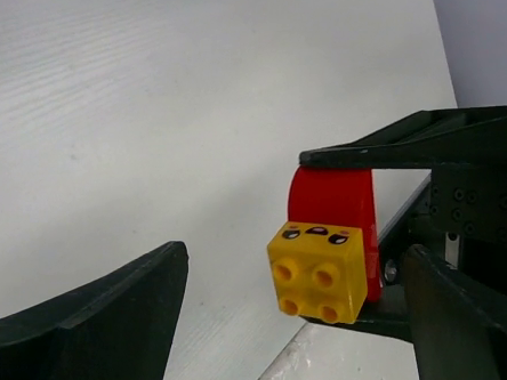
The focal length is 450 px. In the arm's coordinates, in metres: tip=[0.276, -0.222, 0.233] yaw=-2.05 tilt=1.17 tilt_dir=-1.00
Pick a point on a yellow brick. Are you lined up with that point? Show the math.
Yellow brick: pixel (316, 258)
Where the gripper would land if it went straight down: (50, 236)
Gap right in the picture: about 0.012 m
Gap up in the picture: about -0.003 m
Picture right, in the arm's axes = (cos(yaw), sin(yaw)) = (cos(-2.05), sin(-2.05)) = (-0.461, -0.887)
Picture up, in the arm's axes = (-sin(yaw), cos(yaw)) = (0.887, -0.461)
Move = gap right * picture right + gap up * picture up = 0.012 * (-0.461, -0.887) + (-0.003) * (0.887, -0.461) = (-0.008, -0.009) m
New position = tip + move = (0.276, -0.222) + (-0.008, -0.009) = (0.268, -0.231) m
Distance to move = sqrt((-0.008)^2 + (-0.009)^2) = 0.012 m
Lined up (within 0.02 m)? 0.012 < 0.02, so yes
